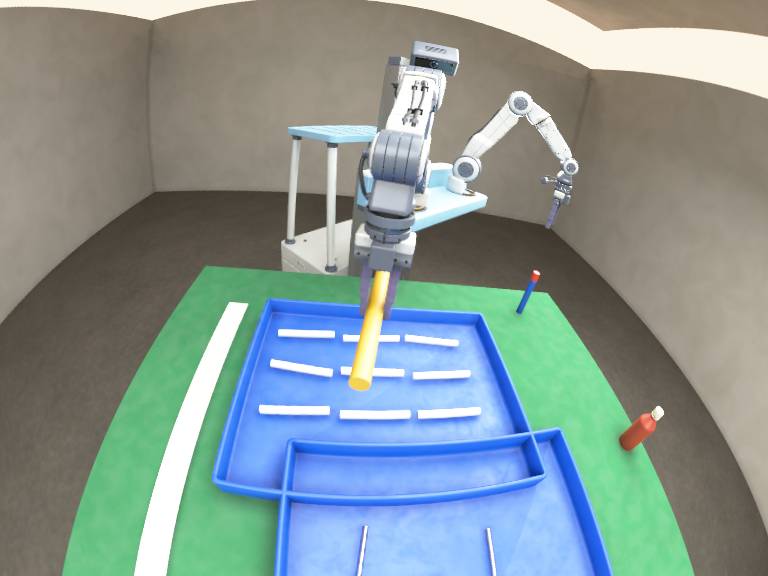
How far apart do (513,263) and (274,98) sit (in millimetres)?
3366

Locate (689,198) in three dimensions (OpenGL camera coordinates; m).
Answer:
(2.896, 0.848, -1.761)

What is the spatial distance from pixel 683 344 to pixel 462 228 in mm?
2780

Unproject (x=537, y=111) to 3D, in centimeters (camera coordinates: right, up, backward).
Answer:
(54.2, 62.3, -85.8)

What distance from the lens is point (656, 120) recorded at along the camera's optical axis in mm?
1991

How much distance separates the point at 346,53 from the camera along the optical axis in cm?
282.1

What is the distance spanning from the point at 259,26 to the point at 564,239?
4957 mm

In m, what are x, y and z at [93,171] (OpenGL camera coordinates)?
(-3.264, 1.309, -2.136)

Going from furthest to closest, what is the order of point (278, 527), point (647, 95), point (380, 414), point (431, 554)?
point (647, 95) > point (380, 414) > point (431, 554) > point (278, 527)

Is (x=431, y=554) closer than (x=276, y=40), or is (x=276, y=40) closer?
(x=431, y=554)

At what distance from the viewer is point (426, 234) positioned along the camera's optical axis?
3.180 m

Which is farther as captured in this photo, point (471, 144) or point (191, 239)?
point (191, 239)

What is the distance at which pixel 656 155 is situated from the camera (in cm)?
210.2

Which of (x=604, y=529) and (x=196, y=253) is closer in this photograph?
(x=604, y=529)

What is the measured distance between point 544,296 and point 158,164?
4.808 metres

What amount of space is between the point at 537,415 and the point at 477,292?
1.651 feet

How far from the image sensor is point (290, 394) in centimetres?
59.3

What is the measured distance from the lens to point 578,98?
3.106 m

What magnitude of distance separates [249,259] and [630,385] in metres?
3.140

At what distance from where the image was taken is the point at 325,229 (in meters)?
1.519

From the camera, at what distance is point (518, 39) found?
2.695 metres

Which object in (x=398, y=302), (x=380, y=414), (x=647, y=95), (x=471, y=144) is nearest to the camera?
(x=380, y=414)

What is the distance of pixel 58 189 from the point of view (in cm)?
165.9
